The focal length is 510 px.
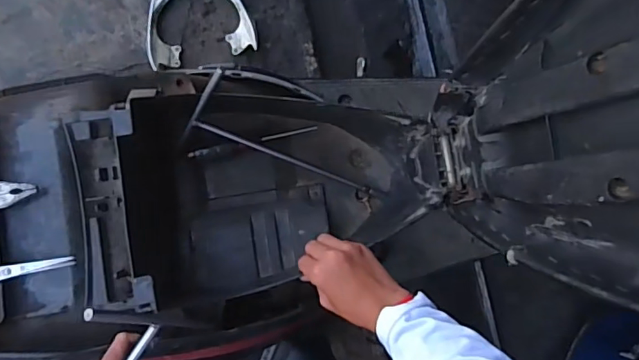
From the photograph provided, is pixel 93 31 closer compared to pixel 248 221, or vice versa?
pixel 248 221

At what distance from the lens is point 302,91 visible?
2.714 feet

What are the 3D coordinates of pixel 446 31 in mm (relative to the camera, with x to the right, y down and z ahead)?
(329, -384, 1311)

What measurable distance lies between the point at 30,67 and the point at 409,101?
3.016ft

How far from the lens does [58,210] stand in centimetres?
54.2

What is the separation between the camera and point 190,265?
26.40 inches

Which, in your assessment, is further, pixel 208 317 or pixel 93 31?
pixel 93 31

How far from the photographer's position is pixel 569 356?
128.8 cm

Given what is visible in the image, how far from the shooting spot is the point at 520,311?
1.284 metres

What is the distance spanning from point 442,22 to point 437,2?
0.054 metres

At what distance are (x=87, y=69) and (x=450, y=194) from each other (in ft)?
3.240

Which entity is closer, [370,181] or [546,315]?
[370,181]

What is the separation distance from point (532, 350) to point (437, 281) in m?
0.271

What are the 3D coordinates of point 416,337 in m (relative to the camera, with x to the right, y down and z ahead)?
(0.091, 0.148, 0.486)

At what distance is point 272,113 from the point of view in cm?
71.7

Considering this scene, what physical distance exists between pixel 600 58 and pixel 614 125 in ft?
0.190

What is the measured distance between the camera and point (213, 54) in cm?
127.4

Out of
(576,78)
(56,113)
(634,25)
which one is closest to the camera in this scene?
(634,25)

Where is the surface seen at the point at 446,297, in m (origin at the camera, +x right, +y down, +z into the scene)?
(0.329, 0.303, 1.343)

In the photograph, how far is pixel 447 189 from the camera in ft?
2.056

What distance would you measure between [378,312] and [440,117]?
0.830 feet

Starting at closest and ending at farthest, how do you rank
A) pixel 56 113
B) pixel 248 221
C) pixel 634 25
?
pixel 634 25, pixel 56 113, pixel 248 221

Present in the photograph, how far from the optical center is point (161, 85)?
64.5 cm
